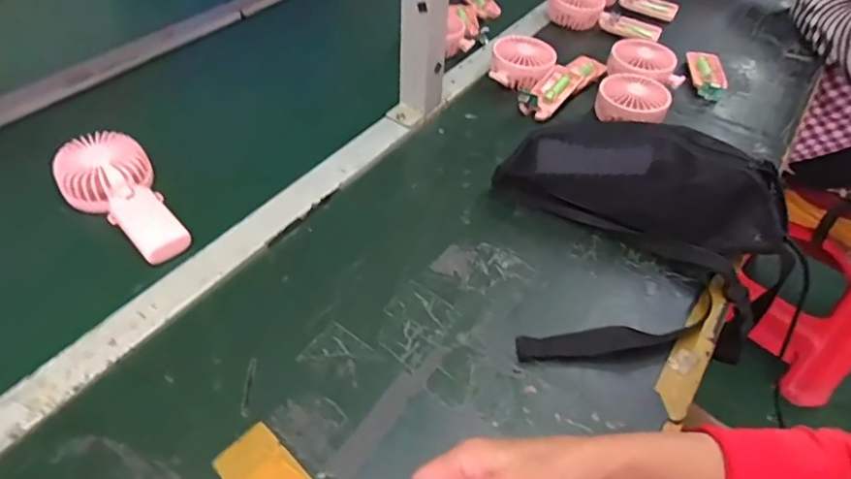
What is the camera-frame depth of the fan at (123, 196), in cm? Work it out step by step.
Edges: (84, 135), (154, 265)
Real size across the view ≈ 15.3 cm
Size in the image = √((154 - 84)² + (265 - 135)²) = 148 px
Focal length ≈ 540 px
Distance from the camera = focal length · real size / size in the image = 540 · 15.3 / 148 = 55.8 cm
